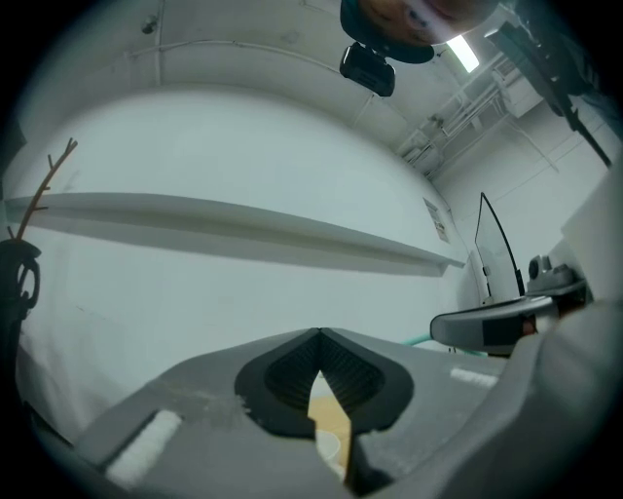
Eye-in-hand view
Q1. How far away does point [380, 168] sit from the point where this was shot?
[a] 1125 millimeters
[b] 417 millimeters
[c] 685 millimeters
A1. [a] 1125 millimeters

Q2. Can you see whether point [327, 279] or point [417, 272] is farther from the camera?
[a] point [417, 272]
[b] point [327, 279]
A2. [a] point [417, 272]

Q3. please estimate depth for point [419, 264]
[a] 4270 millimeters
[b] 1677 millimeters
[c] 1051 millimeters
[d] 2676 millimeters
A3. [c] 1051 millimeters

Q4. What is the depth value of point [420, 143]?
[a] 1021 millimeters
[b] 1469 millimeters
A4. [b] 1469 millimeters

